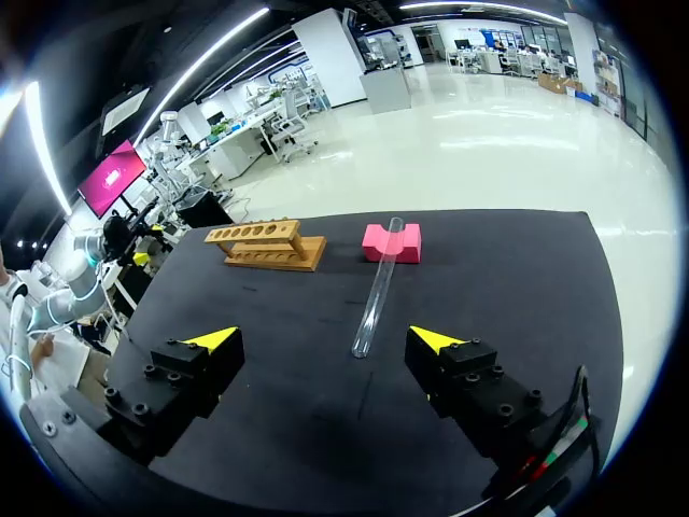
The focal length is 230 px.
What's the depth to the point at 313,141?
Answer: The depth is 3.14 m.
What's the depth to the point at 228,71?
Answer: The depth is 4.18 m.
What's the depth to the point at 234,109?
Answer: The depth is 5.07 m.
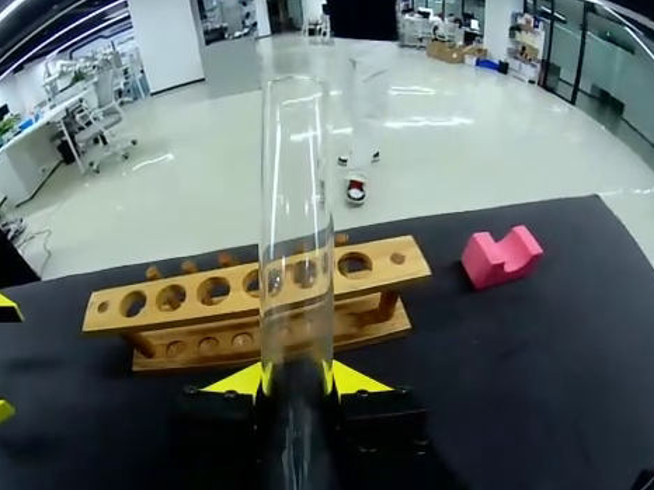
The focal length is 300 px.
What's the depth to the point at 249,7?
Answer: The depth is 4.11 m.
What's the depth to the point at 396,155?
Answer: The depth is 2.07 m.
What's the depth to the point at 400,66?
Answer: The depth is 3.96 m.
